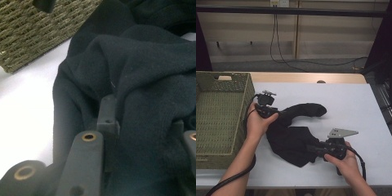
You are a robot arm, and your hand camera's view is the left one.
| distance between the surface at 190,163 and the woven basket at 33,33 (cm) | 28.5 |
| measured depth of the woven basket at 33,33 (cm) | 28.2 |
| the surface at 18,140 observed depth (cm) | 19.3 |
| camera-to-surface at 126,90 distance (cm) | 8.8 |
| the surface at 171,72 depth (from camera) (cm) | 8.5 |
| the surface at 18,140–the surface at 126,90 distance (cm) | 15.0 |
| the surface at 190,163 camera range (cm) | 6.0 |
| the surface at 130,149 depth (from camera) (cm) | 7.3 |
